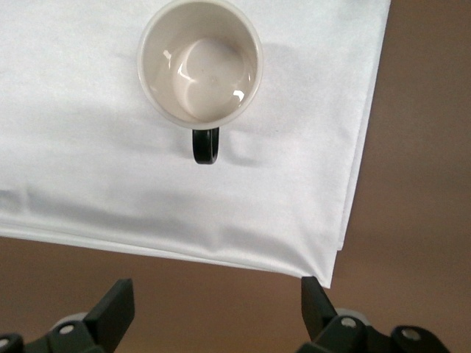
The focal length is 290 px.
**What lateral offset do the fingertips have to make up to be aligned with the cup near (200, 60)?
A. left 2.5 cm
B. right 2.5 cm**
A. left 2.5 cm

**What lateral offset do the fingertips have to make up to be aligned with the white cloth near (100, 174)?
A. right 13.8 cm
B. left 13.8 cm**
B. left 13.8 cm

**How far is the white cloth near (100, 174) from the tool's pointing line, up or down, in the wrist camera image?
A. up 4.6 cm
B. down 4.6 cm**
A. up 4.6 cm

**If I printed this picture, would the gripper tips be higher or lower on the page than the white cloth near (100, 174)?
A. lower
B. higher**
A. lower

